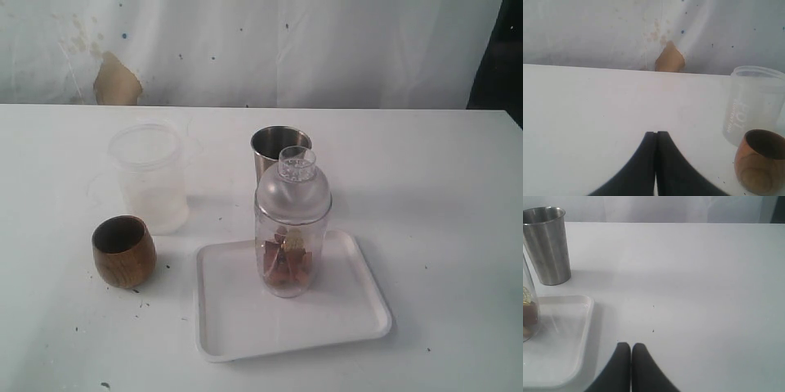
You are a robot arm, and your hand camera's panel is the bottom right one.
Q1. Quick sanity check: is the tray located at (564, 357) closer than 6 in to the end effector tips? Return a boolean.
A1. false

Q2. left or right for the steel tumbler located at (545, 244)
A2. left

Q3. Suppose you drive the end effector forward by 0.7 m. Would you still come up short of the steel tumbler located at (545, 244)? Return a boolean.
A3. false

